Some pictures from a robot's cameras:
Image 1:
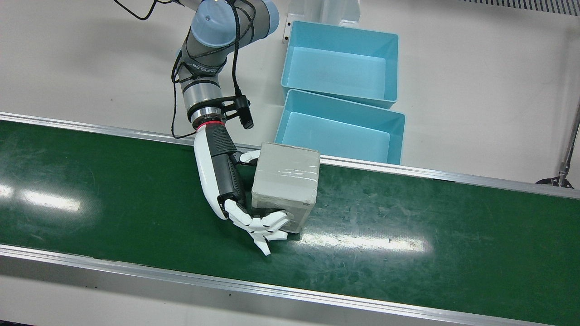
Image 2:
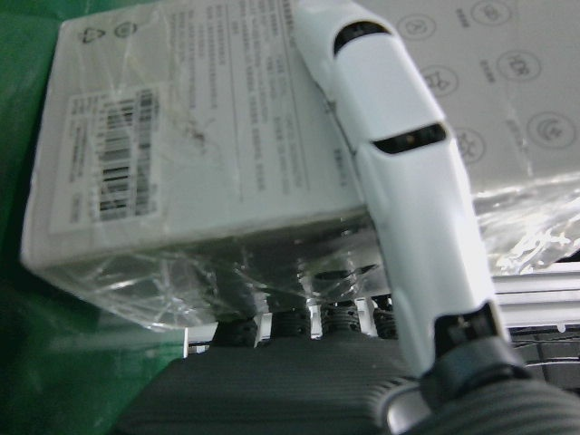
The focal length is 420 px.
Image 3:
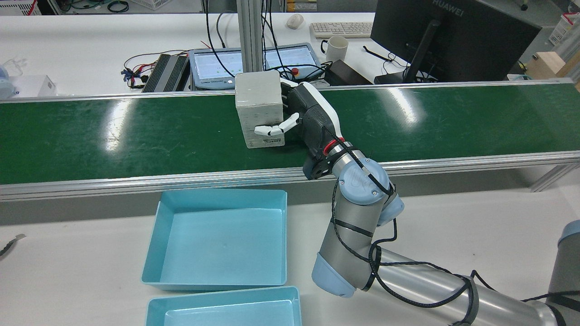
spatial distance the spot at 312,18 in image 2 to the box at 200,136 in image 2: 3.6 cm
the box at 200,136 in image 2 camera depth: 9.5 cm
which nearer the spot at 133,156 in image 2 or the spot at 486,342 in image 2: The spot at 486,342 in image 2
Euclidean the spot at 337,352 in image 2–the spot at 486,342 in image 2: 4.5 cm
